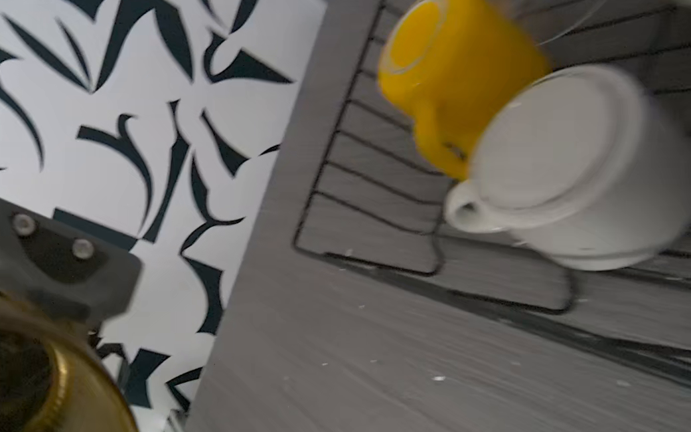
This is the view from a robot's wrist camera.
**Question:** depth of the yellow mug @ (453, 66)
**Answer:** 332 mm

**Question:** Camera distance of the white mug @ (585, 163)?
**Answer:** 250 mm

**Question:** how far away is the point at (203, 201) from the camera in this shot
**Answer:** 701 mm

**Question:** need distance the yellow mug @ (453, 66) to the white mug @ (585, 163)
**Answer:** 114 mm

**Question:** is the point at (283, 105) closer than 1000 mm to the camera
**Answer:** Yep

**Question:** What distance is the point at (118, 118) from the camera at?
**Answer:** 615 mm

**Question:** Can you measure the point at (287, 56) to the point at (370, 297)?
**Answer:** 459 mm

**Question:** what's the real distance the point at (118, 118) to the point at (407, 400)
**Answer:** 524 mm

